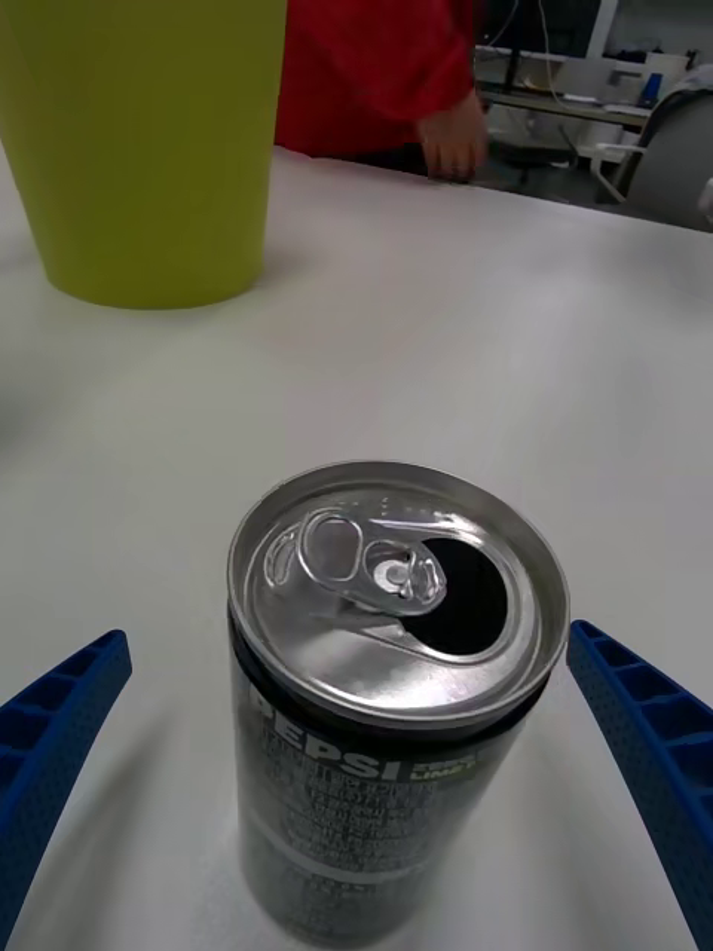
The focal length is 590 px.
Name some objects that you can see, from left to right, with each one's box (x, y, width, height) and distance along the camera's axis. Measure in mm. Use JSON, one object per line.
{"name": "yellow-green plastic bin", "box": [0, 0, 285, 308], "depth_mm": 321}
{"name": "gray office chair", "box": [591, 89, 122, 143], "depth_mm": 2438}

